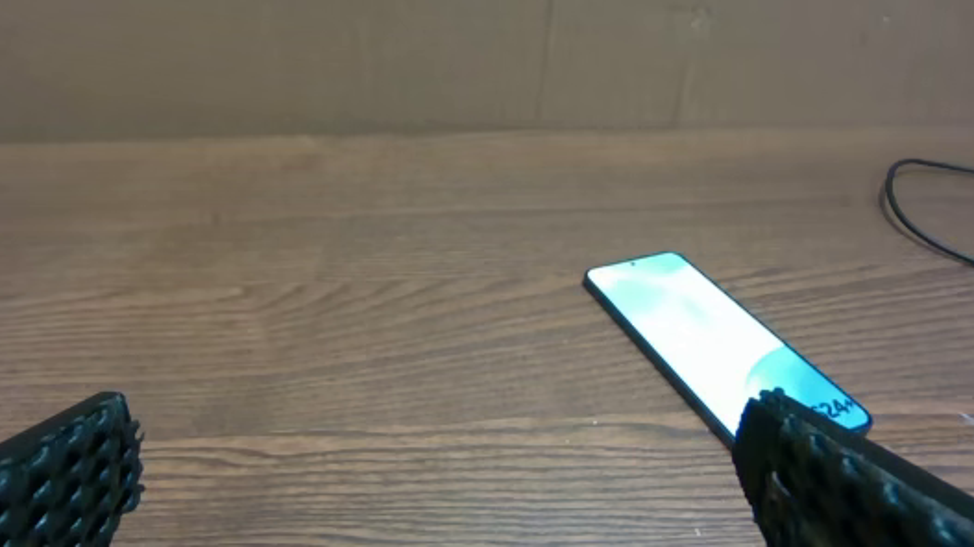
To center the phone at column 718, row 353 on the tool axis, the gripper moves 16.3 cm to the right and 14.4 cm down.
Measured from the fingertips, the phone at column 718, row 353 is 29.3 cm away.
